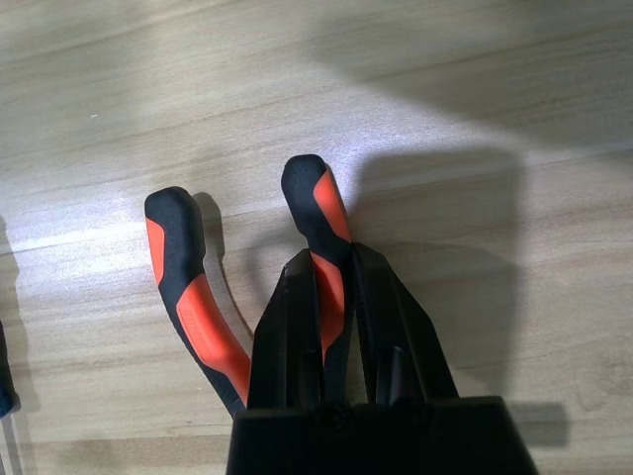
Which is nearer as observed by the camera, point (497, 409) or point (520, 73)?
point (497, 409)

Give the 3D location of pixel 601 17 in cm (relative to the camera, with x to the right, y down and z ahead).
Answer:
(10.0, -7.6, 13.4)

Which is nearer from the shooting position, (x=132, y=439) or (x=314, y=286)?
(x=314, y=286)

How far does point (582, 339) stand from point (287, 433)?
0.128m

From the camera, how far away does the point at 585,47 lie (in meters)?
0.135

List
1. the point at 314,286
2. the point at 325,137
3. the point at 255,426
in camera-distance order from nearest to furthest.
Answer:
the point at 255,426
the point at 314,286
the point at 325,137

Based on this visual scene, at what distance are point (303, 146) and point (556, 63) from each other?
96mm

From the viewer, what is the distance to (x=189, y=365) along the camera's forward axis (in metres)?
0.167

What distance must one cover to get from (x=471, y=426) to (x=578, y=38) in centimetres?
14.2

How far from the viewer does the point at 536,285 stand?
5.57 inches

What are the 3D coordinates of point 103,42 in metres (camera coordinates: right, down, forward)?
(-0.090, -0.085, 0.167)

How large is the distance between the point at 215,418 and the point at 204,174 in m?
0.103

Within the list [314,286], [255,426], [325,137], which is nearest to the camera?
[255,426]

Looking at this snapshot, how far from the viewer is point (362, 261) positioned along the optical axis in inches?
4.52

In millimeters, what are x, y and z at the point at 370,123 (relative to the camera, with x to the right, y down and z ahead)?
(23, -44, 150)

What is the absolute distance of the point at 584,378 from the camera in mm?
140

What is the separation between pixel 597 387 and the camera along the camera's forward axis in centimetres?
13.9

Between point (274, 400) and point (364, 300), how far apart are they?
36 millimetres

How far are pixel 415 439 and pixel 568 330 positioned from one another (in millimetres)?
111

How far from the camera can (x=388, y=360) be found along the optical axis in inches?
3.41

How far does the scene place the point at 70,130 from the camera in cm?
17.1

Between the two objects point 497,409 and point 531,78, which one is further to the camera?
point 531,78

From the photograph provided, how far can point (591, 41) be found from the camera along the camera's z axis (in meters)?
0.135
